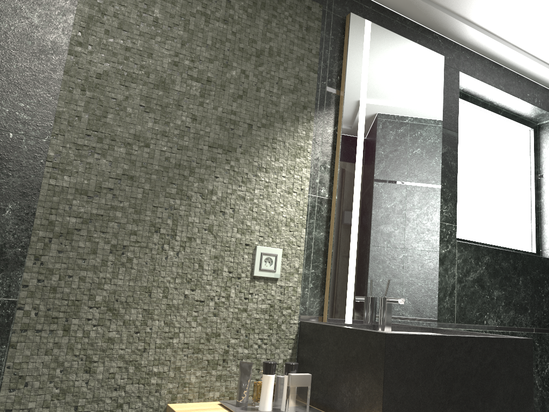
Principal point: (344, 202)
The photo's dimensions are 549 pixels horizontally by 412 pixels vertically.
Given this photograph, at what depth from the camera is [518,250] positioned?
329 centimetres

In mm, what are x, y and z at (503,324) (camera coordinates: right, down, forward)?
(953, 736, 2822)

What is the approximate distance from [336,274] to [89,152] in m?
1.13

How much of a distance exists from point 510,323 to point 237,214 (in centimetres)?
183

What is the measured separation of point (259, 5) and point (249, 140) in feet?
2.18

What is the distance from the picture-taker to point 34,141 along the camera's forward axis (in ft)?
5.35

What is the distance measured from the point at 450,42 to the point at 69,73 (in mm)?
2125

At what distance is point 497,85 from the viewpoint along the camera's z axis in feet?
10.3

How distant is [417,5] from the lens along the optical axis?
262 centimetres

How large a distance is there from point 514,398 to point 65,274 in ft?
5.75

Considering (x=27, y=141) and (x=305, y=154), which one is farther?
(x=305, y=154)

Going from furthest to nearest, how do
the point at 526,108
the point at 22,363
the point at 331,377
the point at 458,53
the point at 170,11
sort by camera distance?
the point at 526,108 → the point at 458,53 → the point at 170,11 → the point at 331,377 → the point at 22,363

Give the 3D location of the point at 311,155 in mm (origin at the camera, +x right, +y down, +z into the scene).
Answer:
(-158, -226, 2247)

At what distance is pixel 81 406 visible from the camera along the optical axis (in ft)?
5.23

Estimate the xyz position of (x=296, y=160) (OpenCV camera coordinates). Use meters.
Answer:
(-0.23, -0.20, 2.19)

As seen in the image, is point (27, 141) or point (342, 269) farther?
point (342, 269)

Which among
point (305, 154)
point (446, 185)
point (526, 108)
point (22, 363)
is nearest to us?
point (22, 363)

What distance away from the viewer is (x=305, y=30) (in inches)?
91.7

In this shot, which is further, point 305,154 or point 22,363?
point 305,154

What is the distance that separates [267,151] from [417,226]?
90 cm

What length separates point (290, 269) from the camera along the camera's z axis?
6.88 ft

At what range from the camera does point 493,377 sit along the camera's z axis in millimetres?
1831

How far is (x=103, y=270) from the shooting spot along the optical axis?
169cm
